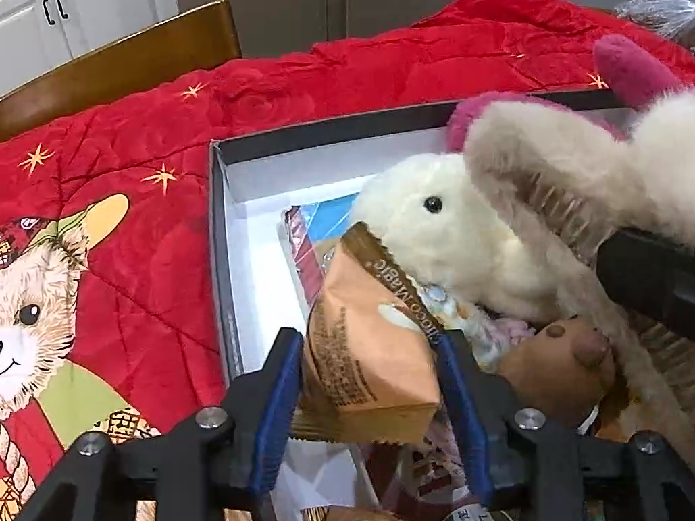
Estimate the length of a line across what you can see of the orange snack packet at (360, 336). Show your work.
Physical size ≈ 3.2 cm
Edge pixels: (307, 328), (429, 347)
Apparent size = sqrt((429 - 307)^2 + (347 - 328)^2) = 123 px
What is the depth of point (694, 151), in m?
0.063
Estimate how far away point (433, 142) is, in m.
0.210
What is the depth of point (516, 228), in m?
0.116
